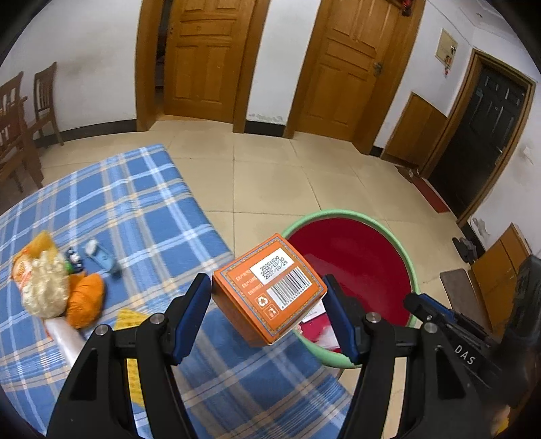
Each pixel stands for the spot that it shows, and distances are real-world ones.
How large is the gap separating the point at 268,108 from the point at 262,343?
177.2 cm

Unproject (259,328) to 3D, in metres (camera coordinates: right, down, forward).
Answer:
(-0.004, 0.047, 0.086)

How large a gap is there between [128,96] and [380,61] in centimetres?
235.7

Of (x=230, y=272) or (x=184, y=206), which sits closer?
(x=230, y=272)

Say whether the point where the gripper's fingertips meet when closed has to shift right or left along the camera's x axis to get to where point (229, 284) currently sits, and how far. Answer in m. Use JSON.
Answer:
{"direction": "left", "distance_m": 0.018}

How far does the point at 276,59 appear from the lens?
121.4 centimetres

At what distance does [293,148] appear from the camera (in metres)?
1.66

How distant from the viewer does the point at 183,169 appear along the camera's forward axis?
3.921 ft

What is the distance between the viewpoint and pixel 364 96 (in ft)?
5.55

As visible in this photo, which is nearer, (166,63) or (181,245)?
(181,245)

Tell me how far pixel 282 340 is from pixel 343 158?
1851mm

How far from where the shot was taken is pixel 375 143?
1.89m

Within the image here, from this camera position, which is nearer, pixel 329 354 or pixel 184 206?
pixel 329 354

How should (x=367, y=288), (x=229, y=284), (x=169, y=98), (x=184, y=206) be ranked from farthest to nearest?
(x=169, y=98) > (x=367, y=288) > (x=184, y=206) > (x=229, y=284)

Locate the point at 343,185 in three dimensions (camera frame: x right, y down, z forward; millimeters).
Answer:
(545, -276, 1427)

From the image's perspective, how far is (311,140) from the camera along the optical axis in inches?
73.49

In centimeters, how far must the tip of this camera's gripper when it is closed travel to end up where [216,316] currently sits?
7.8

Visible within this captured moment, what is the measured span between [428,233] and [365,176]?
738 millimetres

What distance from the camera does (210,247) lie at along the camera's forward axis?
0.22 m

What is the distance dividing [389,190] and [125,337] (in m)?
1.91

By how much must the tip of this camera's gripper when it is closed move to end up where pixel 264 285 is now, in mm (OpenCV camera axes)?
(-1, -5, -34)

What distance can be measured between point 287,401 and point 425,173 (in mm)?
2879

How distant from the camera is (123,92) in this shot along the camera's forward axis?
1.16 m

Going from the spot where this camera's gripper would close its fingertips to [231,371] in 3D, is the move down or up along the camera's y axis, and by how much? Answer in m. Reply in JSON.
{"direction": "down", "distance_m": 0.088}

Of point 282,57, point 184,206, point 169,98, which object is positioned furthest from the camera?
point 169,98

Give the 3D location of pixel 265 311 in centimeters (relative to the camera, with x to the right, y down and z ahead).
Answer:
(-0.1, 4.0, 9.0)

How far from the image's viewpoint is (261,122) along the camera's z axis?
162.5cm
